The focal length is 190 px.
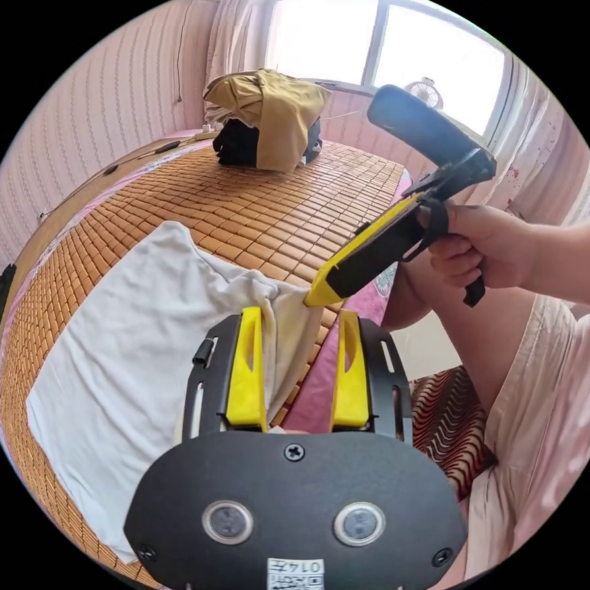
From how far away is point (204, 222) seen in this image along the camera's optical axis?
0.341 m

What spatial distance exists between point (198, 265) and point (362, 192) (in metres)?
0.485

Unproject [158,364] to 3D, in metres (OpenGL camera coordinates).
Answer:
(-0.171, -0.083, -0.185)

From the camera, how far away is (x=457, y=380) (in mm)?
270

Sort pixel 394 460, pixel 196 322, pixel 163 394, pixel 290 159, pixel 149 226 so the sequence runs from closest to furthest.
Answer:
pixel 394 460 < pixel 163 394 < pixel 196 322 < pixel 149 226 < pixel 290 159

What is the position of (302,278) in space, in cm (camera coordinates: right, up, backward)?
(1.1, 2.5, -28.0)

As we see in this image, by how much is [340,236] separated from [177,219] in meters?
0.348

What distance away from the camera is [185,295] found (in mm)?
234

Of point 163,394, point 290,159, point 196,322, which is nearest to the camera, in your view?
point 163,394

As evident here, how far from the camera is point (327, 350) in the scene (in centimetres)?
21.9

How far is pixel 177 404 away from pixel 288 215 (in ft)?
1.222

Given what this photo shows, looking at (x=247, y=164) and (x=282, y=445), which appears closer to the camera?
(x=282, y=445)

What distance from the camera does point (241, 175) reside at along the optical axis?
0.484m

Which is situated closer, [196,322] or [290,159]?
[196,322]

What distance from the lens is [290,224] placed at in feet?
1.155

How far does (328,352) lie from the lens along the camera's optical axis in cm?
21.8

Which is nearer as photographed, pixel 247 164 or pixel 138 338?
pixel 138 338

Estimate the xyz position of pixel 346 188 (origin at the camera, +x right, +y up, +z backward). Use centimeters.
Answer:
(14.8, 31.3, -48.5)

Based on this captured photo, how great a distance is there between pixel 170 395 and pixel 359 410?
211mm

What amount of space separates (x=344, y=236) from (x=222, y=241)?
8.98 inches

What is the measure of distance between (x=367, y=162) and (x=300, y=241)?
72.1 cm

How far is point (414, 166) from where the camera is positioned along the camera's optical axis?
1142 mm

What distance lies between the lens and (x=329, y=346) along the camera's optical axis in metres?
0.222
